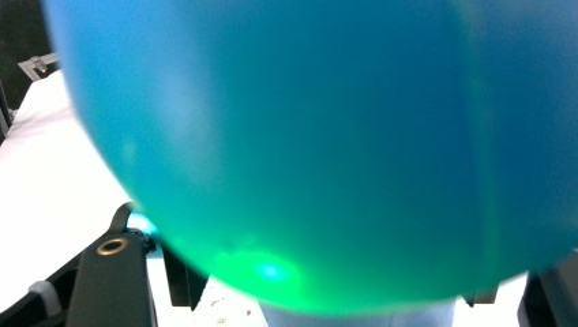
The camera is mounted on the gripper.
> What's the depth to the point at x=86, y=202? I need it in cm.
23.3 centimeters
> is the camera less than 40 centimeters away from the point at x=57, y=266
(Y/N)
Y
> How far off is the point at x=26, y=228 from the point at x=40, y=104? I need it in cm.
23.6 centimeters
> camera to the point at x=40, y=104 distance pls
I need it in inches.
15.0 inches
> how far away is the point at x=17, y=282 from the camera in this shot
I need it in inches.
7.5 inches
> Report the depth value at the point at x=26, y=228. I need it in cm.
22.4 centimeters
